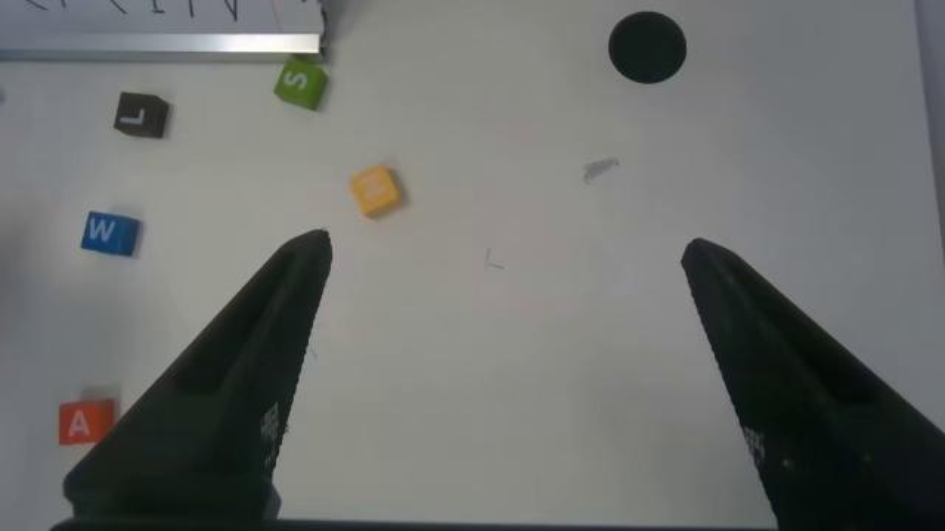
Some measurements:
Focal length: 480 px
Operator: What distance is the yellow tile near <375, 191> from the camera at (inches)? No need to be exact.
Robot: 14 inches.
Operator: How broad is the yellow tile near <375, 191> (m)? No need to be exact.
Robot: 0.03 metres.
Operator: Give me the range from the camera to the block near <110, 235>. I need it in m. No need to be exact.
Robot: 0.35 metres.
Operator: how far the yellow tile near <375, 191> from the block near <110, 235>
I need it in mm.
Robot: 202 millimetres.
